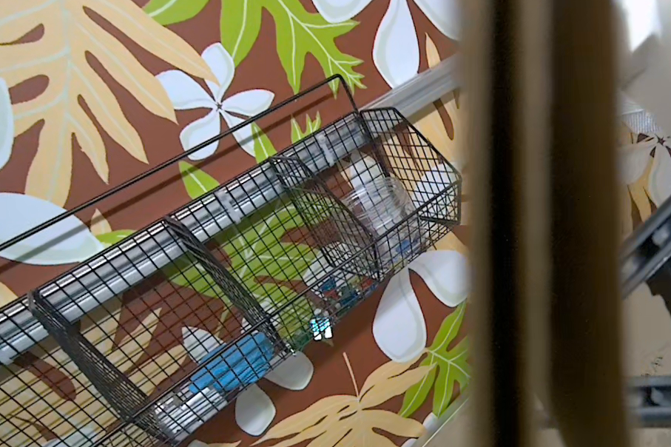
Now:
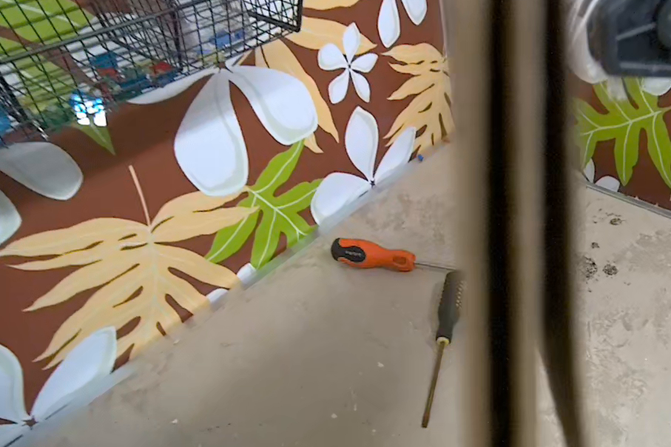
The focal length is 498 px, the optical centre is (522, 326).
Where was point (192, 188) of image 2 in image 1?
[386, 359]
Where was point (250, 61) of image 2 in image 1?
[422, 250]
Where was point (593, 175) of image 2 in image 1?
out of view
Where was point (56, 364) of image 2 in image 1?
out of view
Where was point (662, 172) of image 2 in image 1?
out of view
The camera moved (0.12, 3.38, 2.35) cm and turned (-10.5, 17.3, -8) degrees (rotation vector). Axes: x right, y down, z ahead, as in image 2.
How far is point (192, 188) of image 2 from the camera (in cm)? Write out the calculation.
Match in image 1: (386, 359)
Lens distortion: small, but non-square pixels can throw off triangulation
Depth: about 57.9 cm
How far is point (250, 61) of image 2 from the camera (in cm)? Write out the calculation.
Match in image 1: (422, 250)
Lens distortion: small, but non-square pixels can throw off triangulation
Depth: about 57.7 cm
